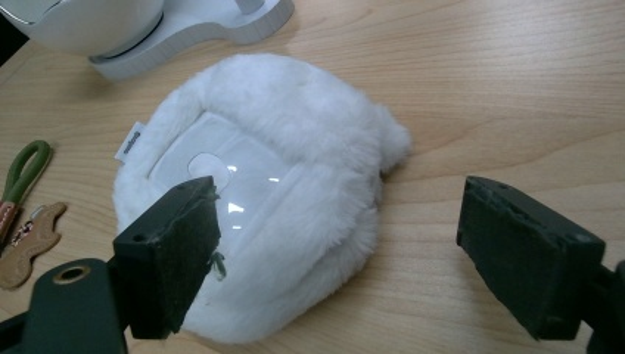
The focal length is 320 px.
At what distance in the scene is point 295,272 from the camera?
10.4 cm

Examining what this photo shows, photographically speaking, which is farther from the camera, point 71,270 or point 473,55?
point 473,55

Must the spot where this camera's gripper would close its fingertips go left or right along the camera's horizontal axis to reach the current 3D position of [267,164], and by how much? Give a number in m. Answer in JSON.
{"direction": "left", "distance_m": 0.027}

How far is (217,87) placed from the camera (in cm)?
16.5

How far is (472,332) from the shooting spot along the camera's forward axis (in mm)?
100

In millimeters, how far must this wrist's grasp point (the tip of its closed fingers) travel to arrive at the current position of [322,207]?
7

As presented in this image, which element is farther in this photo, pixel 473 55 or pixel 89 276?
pixel 473 55

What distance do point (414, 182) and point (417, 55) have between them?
0.262 feet

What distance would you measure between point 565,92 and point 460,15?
0.075 m

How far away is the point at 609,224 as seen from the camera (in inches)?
4.03

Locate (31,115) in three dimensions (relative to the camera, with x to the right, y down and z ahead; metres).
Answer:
(-0.293, -0.065, 0.333)

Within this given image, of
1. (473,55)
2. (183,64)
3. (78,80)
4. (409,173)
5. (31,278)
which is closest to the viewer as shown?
(409,173)

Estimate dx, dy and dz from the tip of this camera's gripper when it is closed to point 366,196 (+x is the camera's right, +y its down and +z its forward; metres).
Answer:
(0.011, -0.001, 0.002)

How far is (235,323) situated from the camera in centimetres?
10.6

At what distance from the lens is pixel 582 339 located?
0.078 meters

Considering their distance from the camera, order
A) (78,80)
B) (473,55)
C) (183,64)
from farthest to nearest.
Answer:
(78,80) > (183,64) > (473,55)

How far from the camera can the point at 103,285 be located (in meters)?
0.059

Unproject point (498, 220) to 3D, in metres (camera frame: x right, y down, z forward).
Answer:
(0.045, 0.010, 0.076)

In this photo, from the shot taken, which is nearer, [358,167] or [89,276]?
[89,276]

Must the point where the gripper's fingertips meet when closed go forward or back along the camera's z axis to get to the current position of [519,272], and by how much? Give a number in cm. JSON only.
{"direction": "back", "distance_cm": 4.2}

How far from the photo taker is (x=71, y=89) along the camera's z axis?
1.089 feet

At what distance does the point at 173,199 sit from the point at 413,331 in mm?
86

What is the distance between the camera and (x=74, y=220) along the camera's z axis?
206 millimetres

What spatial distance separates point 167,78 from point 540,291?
0.918ft

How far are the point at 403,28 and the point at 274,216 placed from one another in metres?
0.145

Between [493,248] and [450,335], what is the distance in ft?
0.130

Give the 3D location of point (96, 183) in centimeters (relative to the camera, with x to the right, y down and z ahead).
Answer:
(-14.8, 0.4, 21.9)
